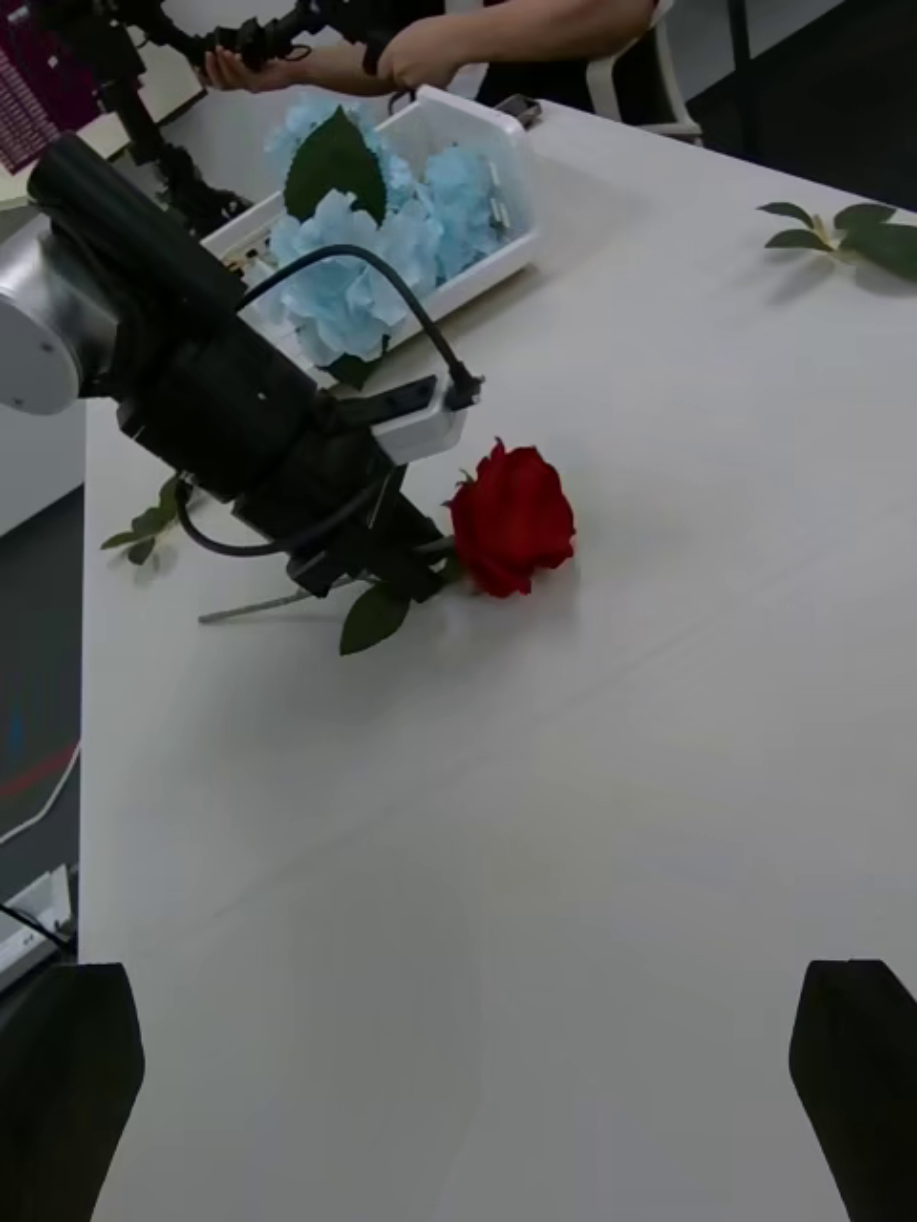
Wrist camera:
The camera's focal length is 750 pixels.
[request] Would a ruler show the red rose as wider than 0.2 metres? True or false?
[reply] false
